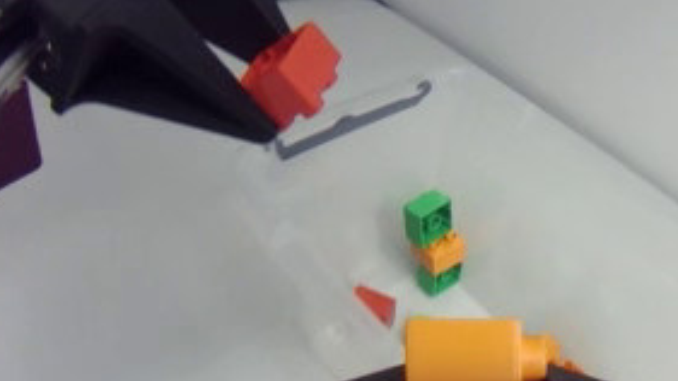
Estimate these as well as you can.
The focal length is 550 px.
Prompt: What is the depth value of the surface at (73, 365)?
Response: The camera is 0.403 meters from the surface at (73, 365).

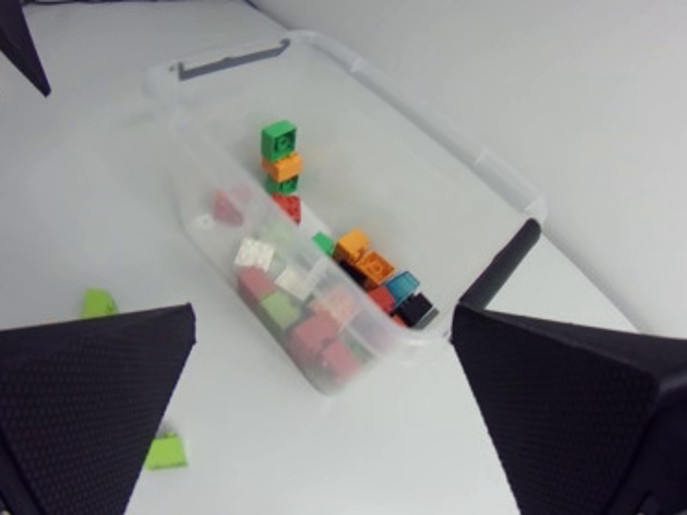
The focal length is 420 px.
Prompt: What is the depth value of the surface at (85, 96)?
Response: The camera is 0.486 meters from the surface at (85, 96).

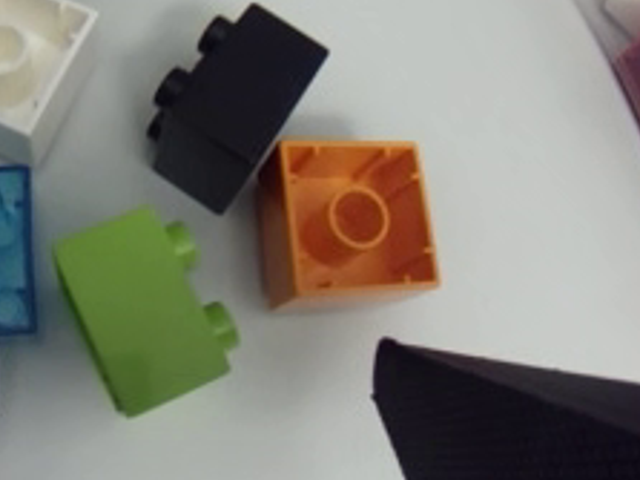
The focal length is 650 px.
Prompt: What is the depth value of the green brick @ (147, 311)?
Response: The camera is 0.104 meters from the green brick @ (147, 311).

